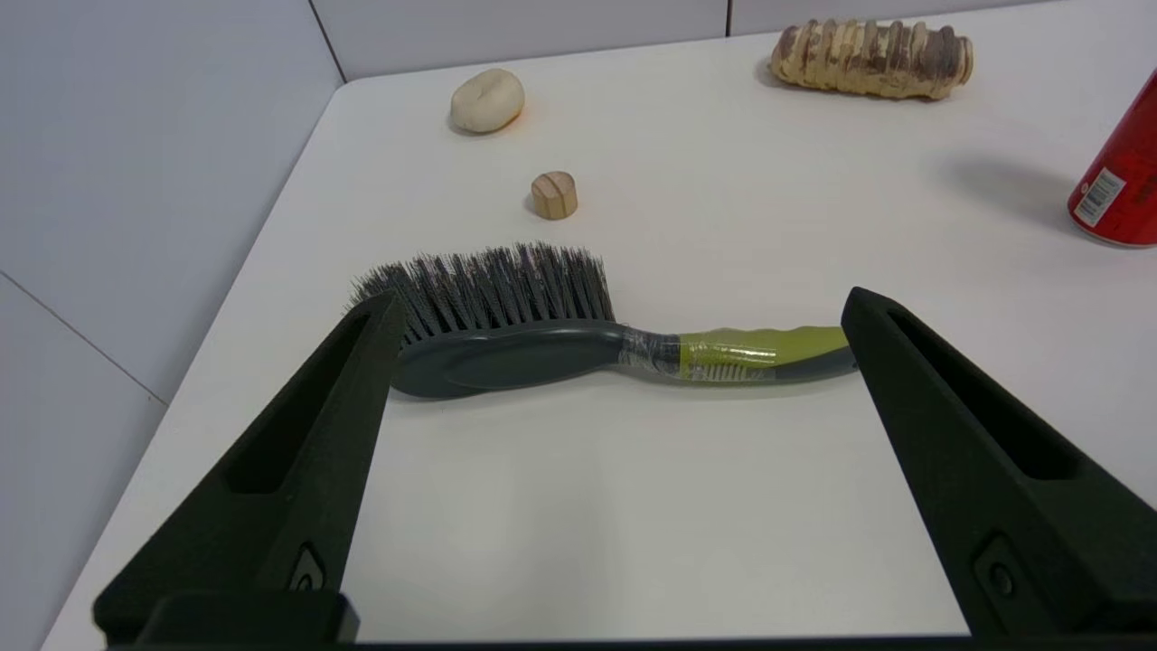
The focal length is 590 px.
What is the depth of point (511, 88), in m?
0.51
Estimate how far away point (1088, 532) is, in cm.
6.6
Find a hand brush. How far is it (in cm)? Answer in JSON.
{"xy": [512, 326], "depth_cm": 31.2}
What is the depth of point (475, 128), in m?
0.51
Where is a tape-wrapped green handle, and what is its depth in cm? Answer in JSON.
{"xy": [725, 355], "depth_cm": 30.6}
